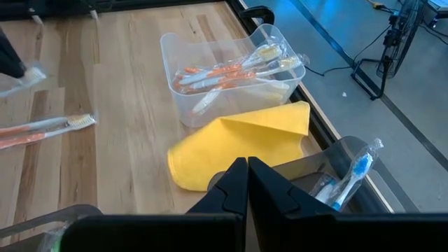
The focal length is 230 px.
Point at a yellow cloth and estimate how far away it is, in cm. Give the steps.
Position in the image: (263, 133)
Endpoints: (169, 168), (308, 120)
Span in the image = sqrt((308 - 169)^2 + (168 - 120)^2) = 147 px
Actual span: about 20.3 cm
Distance = focal length * actual span / span in the image = 230 * 20.3 / 147 = 31.8 cm
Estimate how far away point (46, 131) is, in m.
0.323
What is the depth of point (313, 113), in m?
0.372
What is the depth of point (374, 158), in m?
0.245
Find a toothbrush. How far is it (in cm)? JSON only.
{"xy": [361, 168], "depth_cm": 24.5}
